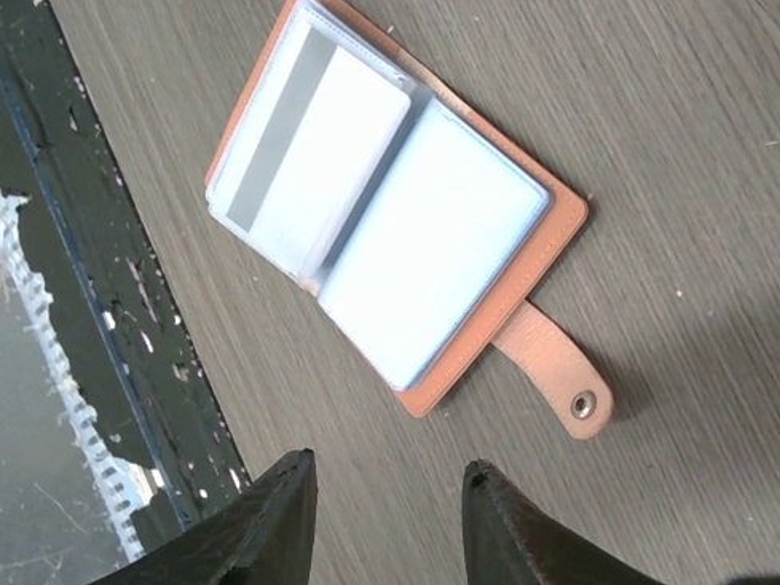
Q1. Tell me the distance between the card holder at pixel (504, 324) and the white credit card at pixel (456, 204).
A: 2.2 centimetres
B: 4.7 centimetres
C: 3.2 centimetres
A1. B: 4.7 centimetres

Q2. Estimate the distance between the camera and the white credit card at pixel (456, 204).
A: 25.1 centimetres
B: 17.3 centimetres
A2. A: 25.1 centimetres

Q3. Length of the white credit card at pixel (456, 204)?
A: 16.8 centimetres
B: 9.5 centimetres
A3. B: 9.5 centimetres

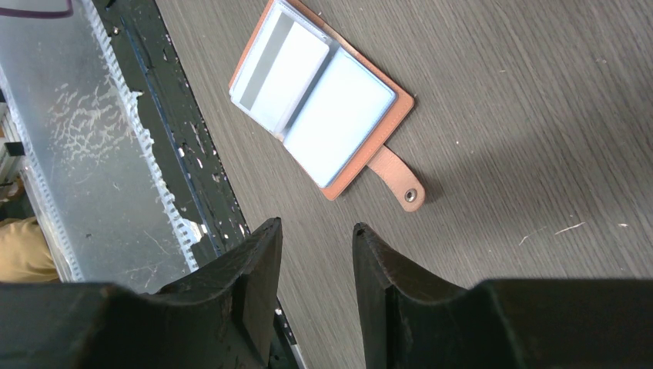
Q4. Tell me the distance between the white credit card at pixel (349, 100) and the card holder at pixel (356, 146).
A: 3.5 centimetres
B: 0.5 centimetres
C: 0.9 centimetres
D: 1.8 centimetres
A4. A: 3.5 centimetres

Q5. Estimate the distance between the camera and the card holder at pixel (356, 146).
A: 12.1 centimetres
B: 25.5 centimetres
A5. B: 25.5 centimetres

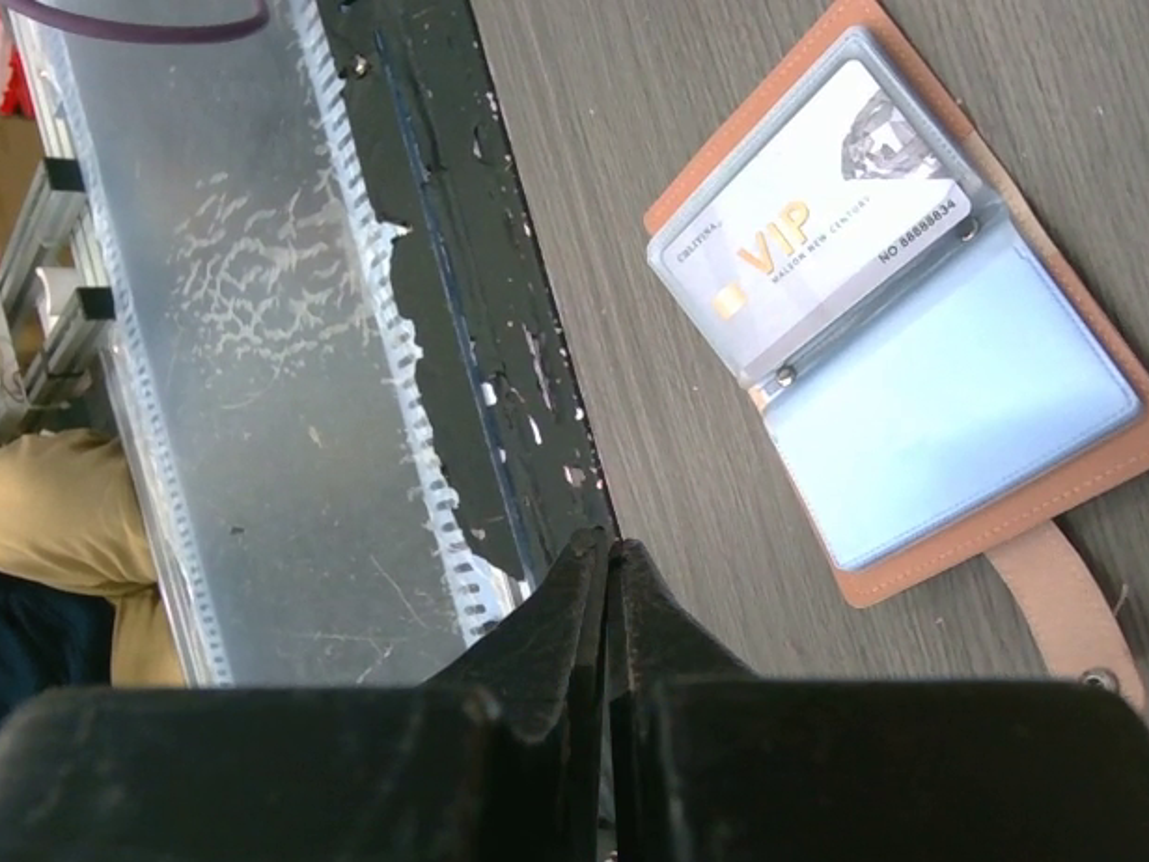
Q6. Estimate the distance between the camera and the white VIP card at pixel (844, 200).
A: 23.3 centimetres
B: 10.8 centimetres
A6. A: 23.3 centimetres

